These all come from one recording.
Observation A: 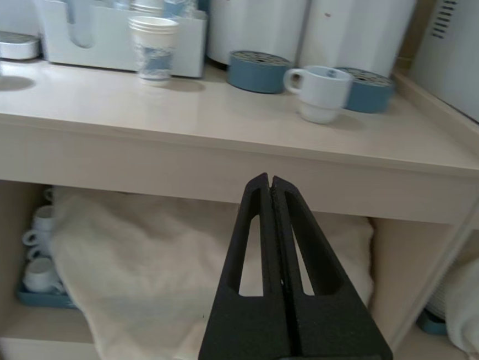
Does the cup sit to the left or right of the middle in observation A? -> Right.
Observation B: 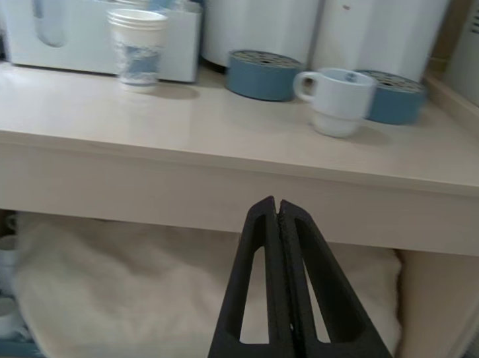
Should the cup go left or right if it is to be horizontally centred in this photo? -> Left.
